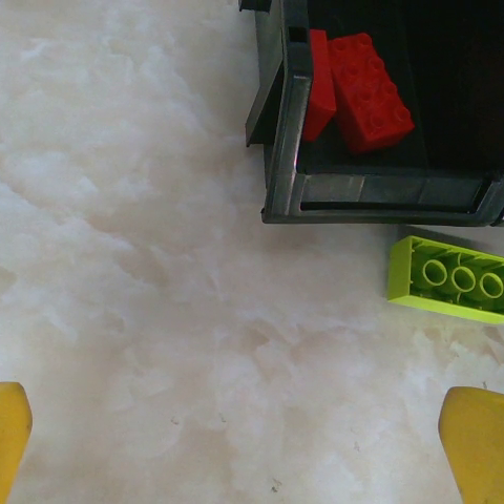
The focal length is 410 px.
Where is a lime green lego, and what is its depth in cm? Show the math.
Position in the image: (454, 280)
Opposite edges: (450, 314), (464, 248)
Apparent size = √((464 - 450)² + (314 - 248)²) = 67 px
True size ≈ 3.5 cm
Depth = focal length · true size / apparent size = 410 · 3.5 / 67 = 21.4 cm
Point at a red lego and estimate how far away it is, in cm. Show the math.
Position in the image: (372, 114)
Opposite edges: (338, 39), (386, 146)
Apparent size = √((386 - 338)² + (146 - 39)²) = 117 px
True size ≈ 6.4 cm
Depth = focal length · true size / apparent size = 410 · 6.4 / 117 = 22.4 cm
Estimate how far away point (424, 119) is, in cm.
24.4
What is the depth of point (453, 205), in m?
0.20
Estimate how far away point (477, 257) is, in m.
0.21
